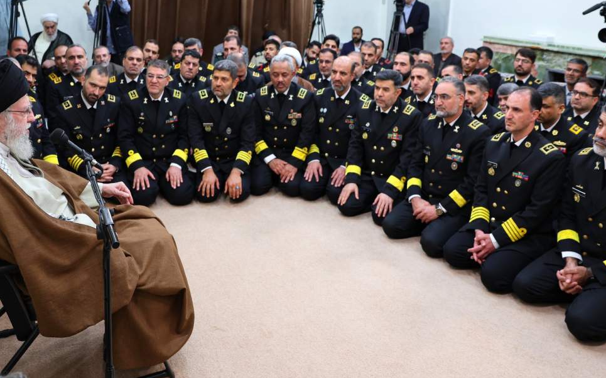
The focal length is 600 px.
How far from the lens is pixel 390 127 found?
440 cm

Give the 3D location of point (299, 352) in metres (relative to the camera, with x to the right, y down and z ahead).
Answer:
(-0.02, 0.73, 2.71)

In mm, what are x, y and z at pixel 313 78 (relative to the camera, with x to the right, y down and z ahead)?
(102, -1129, 6106)

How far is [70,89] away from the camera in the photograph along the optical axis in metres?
4.54

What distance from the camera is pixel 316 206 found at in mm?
4599

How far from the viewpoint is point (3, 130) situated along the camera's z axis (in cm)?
220

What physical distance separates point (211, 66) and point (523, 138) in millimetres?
4021

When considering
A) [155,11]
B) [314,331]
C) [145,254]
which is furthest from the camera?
[155,11]

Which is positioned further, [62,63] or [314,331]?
[62,63]

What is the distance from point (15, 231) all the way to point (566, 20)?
6382mm

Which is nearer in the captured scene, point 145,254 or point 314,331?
point 145,254

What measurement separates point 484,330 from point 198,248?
1.79m

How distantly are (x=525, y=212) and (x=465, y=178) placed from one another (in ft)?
1.87

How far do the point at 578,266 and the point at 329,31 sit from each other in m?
7.02

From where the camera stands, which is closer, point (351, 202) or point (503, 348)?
point (503, 348)

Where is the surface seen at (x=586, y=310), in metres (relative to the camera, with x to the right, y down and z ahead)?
(1.32, 0.57, 2.81)

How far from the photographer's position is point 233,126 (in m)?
4.76

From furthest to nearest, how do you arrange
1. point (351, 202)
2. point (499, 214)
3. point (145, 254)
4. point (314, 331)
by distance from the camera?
point (351, 202)
point (499, 214)
point (314, 331)
point (145, 254)

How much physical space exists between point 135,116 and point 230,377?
2671 mm

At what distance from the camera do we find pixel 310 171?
472cm

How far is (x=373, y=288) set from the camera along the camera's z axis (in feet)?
10.9

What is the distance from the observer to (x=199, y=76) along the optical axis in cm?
596

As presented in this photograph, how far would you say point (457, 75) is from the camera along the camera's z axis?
5.01 metres
